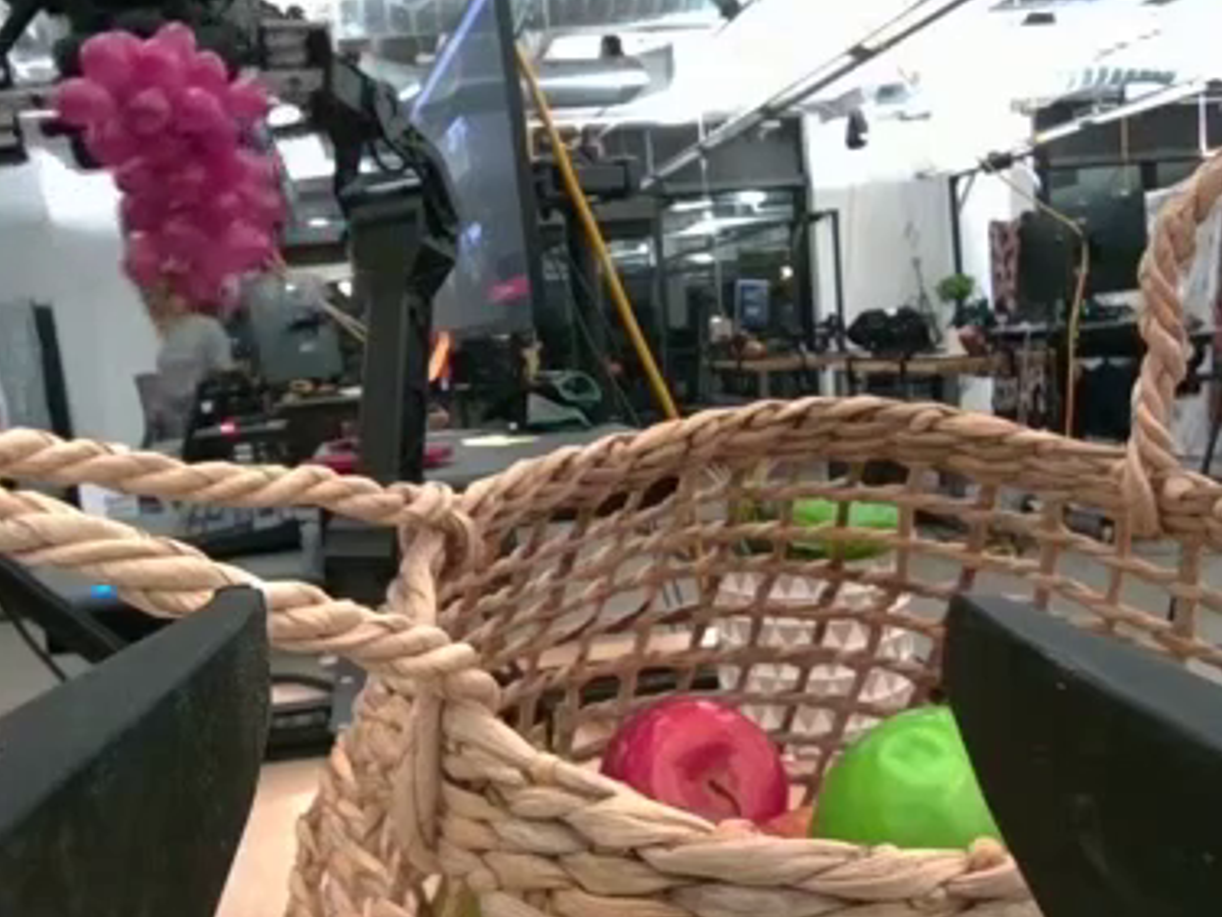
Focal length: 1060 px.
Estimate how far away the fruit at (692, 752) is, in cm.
41.6
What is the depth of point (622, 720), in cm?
46.3
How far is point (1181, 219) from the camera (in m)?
0.301
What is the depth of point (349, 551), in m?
0.745
